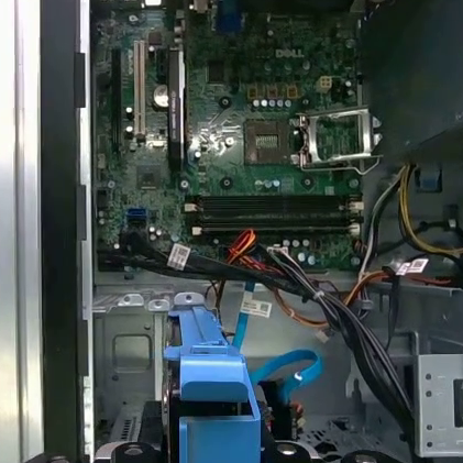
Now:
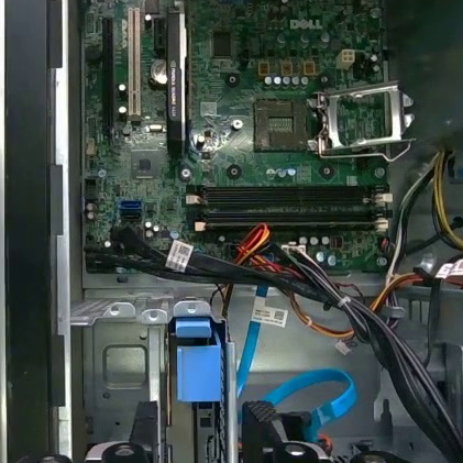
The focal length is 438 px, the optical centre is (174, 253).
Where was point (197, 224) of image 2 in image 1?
[194, 229]
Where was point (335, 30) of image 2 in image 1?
[315, 58]
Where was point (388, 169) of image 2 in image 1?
[362, 180]
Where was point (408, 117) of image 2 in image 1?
[377, 136]
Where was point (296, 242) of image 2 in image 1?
[280, 244]
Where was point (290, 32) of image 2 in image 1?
[276, 60]
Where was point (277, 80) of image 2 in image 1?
[264, 103]
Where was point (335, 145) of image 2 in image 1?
[315, 160]
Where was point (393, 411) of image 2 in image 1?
[362, 390]
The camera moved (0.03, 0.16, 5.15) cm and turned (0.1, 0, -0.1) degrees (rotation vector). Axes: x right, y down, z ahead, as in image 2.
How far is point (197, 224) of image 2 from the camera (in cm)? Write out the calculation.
Same point in image 1: (194, 229)
Lens distortion: small
With the camera's turn undone = (194, 229) rotated by (-0.1, 0, 0.1) degrees = (194, 230)
Disparity in y = 230 - 224 = 6 px, too small to triangulate
Depth by eye ≈ 32.8 cm
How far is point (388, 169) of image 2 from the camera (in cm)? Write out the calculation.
Same point in image 1: (362, 180)
Lens distortion: small
With the camera's turn undone = (362, 180) rotated by (-0.1, 0, 0.1) degrees = (362, 181)
Disparity in x = 362 - 388 = -26 px
Pixels from centre = 362 - 174 = 188 px
Depth = (focal length * move right - pixels from centre * move ahead) / disparity = (438 * 0.03 - 188 * 5.15) / (-26) = (13.14 - 968.2) / (-26) = -955.06 / (-26) = 36.7 cm
